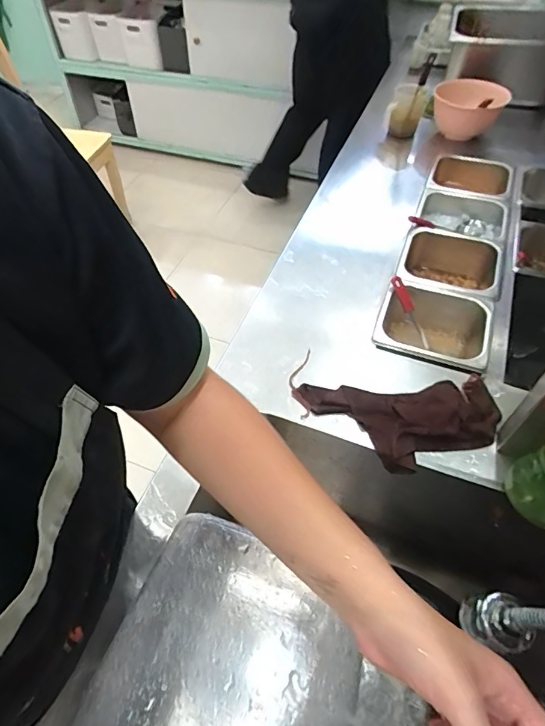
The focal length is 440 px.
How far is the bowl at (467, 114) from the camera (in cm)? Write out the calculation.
Edges: (433, 100), (511, 100)
Real size: about 18.2 cm
Size in the image = 511 - 433 = 78 px
Depth = focal length * real size / size in the image = 440 * 18.2 / 78 = 102.7 cm
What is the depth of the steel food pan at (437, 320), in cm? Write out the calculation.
Edges: (378, 312), (489, 340)
Real size: about 19.3 cm
Size in the image = sqrt((489 - 378)^2 + (340 - 312)^2) = 114 px
Depth = focal length * real size / size in the image = 440 * 19.3 / 114 = 74.5 cm
